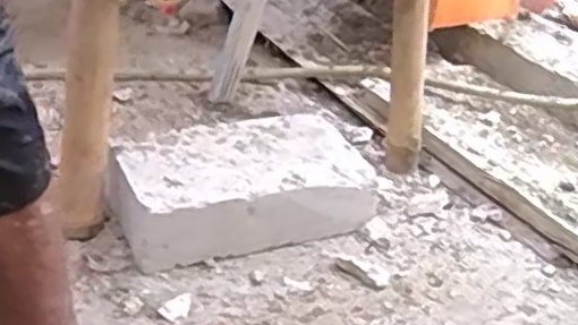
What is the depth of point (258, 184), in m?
1.065
